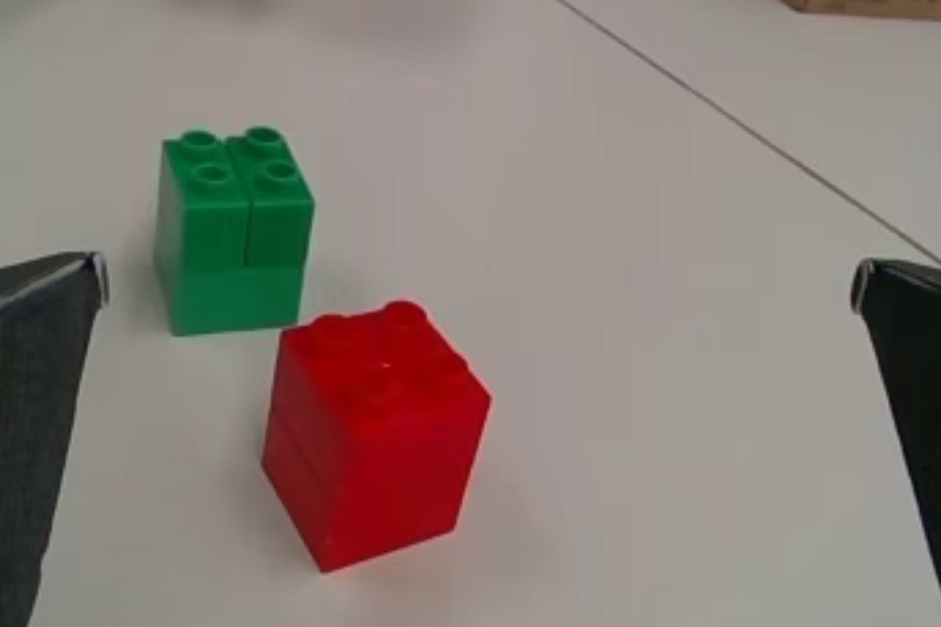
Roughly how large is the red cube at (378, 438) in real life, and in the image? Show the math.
Actual size ≈ 4.7 cm
Edges: (338, 316), (414, 544)
Size in pixels = √((414 - 338)² + (544 - 316)²) = 240 px
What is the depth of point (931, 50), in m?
0.541
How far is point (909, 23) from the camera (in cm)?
57.3
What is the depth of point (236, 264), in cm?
24.9
